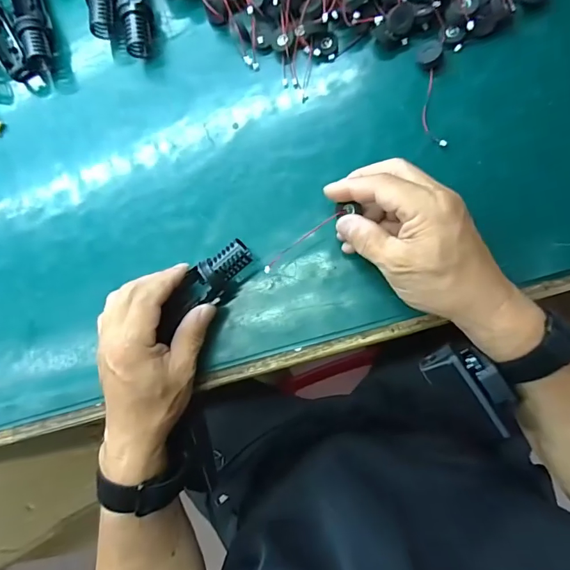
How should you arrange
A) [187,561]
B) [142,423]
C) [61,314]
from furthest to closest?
[61,314] → [187,561] → [142,423]

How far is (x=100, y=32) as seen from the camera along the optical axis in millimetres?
386

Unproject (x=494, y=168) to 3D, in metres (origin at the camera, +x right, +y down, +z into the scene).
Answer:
(0.174, -0.097, 0.353)

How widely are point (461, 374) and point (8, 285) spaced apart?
402 mm

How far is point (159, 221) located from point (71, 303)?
11.3cm

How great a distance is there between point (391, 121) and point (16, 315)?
38.5cm

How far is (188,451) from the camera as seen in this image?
0.35 metres

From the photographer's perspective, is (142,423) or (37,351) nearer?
(142,423)

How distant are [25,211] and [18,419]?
0.638 ft

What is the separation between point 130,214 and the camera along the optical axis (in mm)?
384

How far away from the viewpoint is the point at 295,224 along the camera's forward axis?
372 millimetres

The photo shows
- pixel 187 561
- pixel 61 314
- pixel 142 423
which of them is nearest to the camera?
pixel 142 423

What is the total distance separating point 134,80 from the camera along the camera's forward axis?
15.99 inches

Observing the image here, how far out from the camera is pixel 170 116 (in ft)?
1.28

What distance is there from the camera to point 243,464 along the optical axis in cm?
54.3

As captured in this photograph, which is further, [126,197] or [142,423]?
[126,197]

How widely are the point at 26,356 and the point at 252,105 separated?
0.32 m

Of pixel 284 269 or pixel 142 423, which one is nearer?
pixel 142 423

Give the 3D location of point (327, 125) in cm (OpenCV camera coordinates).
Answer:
(3.6, -14.2, 37.0)

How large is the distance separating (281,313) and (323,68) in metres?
0.22

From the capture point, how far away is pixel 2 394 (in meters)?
0.38

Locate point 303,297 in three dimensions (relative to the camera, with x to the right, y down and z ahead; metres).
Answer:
(0.015, 0.011, 0.360)

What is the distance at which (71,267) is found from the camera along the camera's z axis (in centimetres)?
38.7
